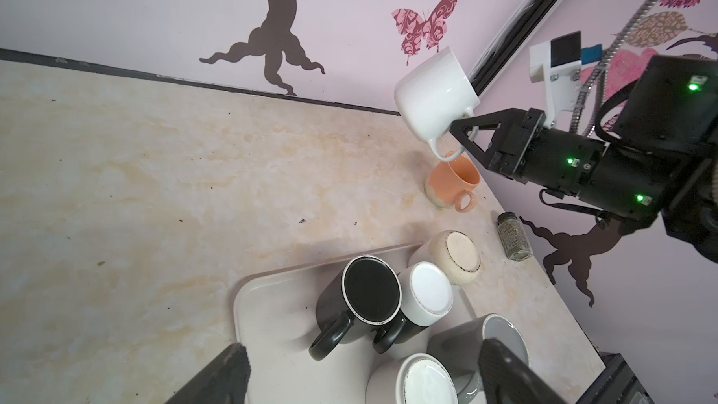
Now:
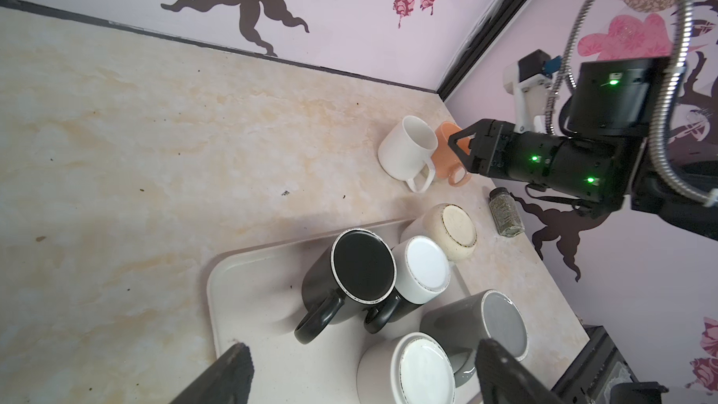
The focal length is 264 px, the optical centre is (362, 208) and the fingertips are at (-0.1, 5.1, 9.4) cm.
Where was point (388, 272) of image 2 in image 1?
[394, 295]
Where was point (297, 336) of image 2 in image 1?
[311, 353]
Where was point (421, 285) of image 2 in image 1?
[425, 308]
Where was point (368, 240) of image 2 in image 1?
[376, 266]
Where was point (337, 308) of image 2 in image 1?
[347, 329]
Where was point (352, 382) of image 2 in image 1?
[361, 400]
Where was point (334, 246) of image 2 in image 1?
[345, 272]
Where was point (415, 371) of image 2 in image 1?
[419, 390]
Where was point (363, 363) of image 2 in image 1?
[371, 381]
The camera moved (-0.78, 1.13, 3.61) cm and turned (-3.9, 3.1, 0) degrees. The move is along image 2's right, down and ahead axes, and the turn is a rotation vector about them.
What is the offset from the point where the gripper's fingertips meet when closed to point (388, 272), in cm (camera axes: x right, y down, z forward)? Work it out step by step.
In image 1: (394, 295)
Lens distortion: small
Without the rotation = (394, 295) rotated by (3.9, -3.1, 0) degrees = (379, 275)
Parallax in x = 379 - 388 = -9 px, too small to triangulate
Estimated depth ≈ 29.2 cm
Right of the camera ≈ 2.8 cm
Down from the camera ≈ 6.7 cm
Offset = (right, down, depth) - fingertips = (2.8, 6.7, 29.2) - (-0.1, 5.1, 9.4) = (2.9, 1.6, 19.8) cm
Is that point where the fingertips would close? no
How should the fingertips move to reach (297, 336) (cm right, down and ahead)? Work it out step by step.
In image 1: (311, 353)
Lens distortion: small
Without the rotation = (311, 353) rotated by (3.9, -3.1, 0) degrees = (298, 332)
Parallax in y = 332 - 336 = -4 px, too small to triangulate
Estimated depth ≈ 25.9 cm
Right of the camera ≈ -6.4 cm
Down from the camera ≈ 11.8 cm
Offset = (right, down, depth) - fingertips = (-6.4, 11.8, 25.9) - (-0.1, 5.1, 9.4) = (-6.3, 6.7, 16.5) cm
Is that point where the fingertips would close? no
